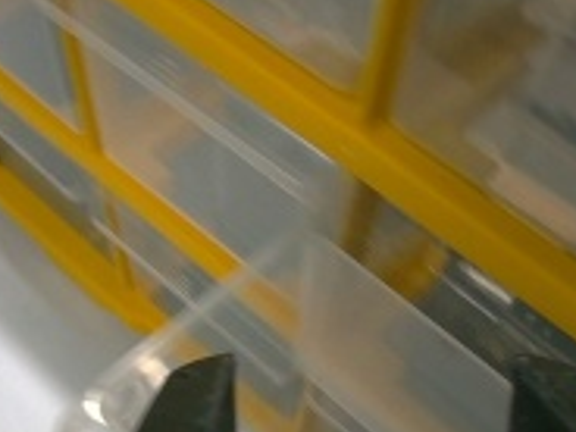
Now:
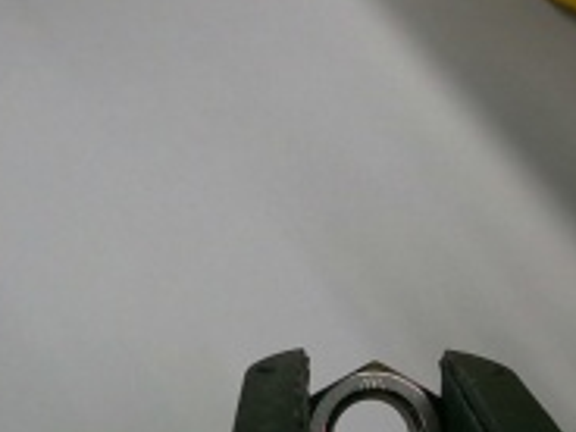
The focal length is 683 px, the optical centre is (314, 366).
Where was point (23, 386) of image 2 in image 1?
out of view
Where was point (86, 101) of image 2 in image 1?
out of view
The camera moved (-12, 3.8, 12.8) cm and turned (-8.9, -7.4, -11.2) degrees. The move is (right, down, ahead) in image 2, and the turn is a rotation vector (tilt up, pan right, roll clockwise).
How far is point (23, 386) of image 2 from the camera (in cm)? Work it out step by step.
In image 1: out of view, so can't triangulate
Depth by eye ≈ 18.8 cm
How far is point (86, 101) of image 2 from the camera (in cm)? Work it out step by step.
In image 1: out of view, so can't triangulate
Depth by eye ≈ 21.9 cm
